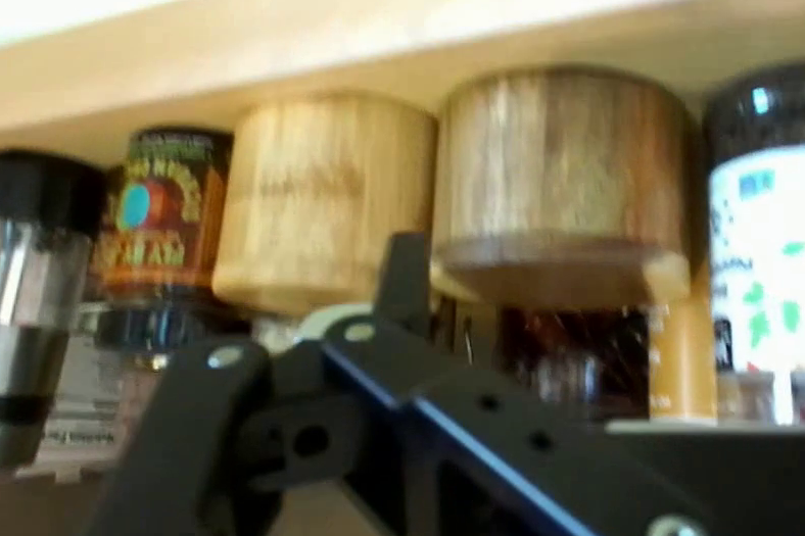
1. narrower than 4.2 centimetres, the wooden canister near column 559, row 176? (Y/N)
N
